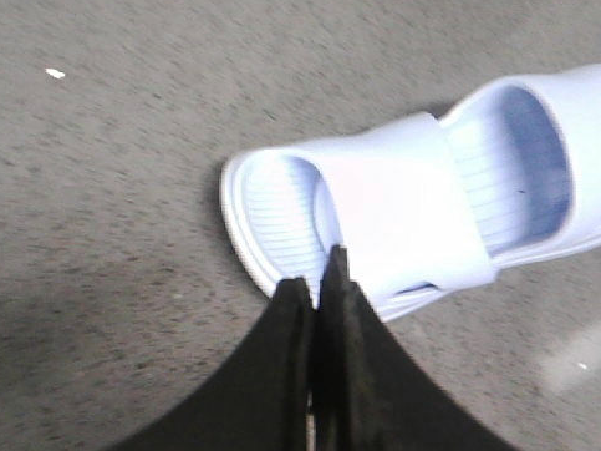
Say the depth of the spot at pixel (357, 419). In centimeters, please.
Around 7.7 cm.
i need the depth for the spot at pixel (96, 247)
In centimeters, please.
It's 28.5 cm away.
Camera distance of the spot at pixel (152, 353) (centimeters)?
Around 28.0 cm.
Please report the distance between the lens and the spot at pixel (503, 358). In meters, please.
0.362 m from the camera.
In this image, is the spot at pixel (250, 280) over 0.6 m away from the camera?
nope
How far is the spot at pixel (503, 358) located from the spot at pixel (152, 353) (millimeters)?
Roughly 203 mm in a straight line.
